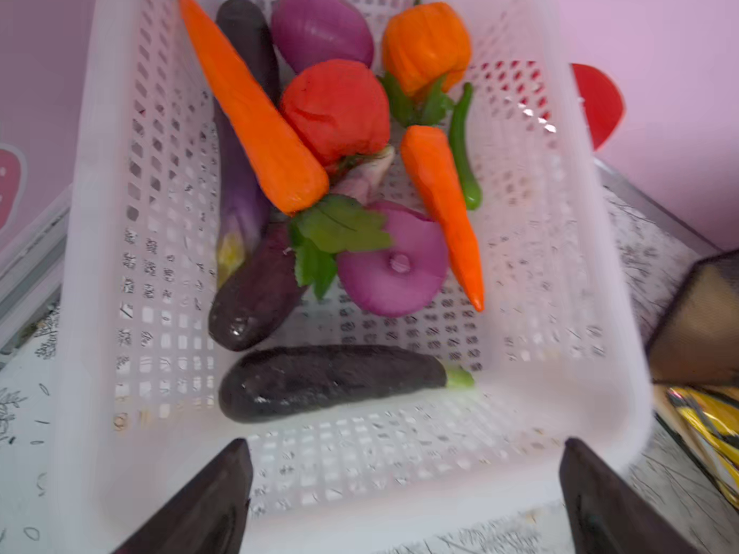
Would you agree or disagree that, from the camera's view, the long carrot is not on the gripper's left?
disagree
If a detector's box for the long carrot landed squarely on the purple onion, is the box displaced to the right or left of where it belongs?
right
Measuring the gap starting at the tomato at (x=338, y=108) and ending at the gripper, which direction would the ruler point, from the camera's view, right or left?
right
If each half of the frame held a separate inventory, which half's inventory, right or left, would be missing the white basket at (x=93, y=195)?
right
